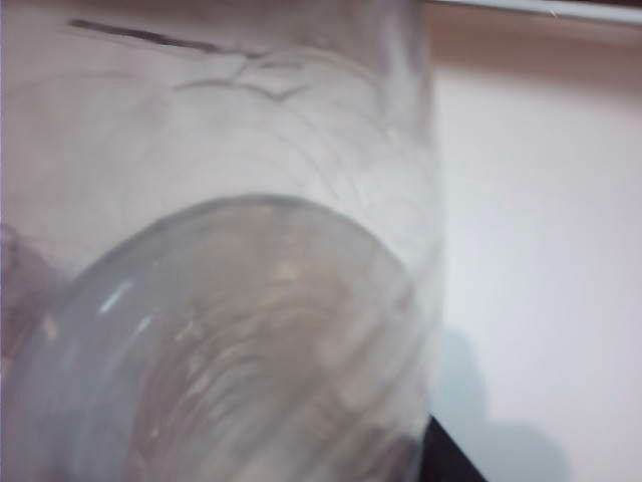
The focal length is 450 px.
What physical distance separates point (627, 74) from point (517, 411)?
31.4 centimetres

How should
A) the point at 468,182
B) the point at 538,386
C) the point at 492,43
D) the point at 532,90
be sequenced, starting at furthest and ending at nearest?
1. the point at 492,43
2. the point at 532,90
3. the point at 468,182
4. the point at 538,386

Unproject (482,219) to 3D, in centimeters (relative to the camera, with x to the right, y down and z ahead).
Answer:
(11.9, -1.6, 35.1)

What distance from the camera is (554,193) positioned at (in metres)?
0.35

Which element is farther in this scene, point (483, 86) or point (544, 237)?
point (483, 86)

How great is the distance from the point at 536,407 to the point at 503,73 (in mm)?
300

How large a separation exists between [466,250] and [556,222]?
0.07m

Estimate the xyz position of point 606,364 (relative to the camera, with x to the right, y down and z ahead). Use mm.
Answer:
(173, 77, 283)

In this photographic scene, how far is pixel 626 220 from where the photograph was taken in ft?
1.08

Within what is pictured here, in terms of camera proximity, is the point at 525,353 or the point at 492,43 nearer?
the point at 525,353

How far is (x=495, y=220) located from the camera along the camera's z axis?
349 mm

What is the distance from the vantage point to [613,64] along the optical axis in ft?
1.34

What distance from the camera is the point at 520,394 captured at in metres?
0.28

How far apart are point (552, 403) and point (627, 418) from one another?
41 millimetres

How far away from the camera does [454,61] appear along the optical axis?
44.9 cm

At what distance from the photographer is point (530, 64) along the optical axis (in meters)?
0.43

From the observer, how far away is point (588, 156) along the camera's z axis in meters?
0.36
